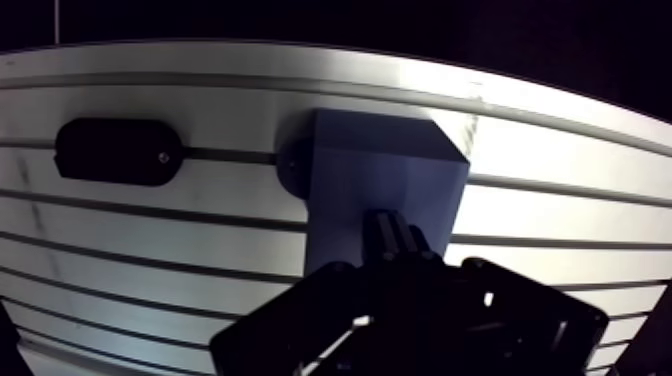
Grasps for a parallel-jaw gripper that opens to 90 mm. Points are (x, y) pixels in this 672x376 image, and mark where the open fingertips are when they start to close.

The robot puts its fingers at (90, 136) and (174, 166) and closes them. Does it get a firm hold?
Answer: No

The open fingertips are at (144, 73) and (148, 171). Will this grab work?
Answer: No

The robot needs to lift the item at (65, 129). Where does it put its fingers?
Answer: [[113, 104], [122, 190]]

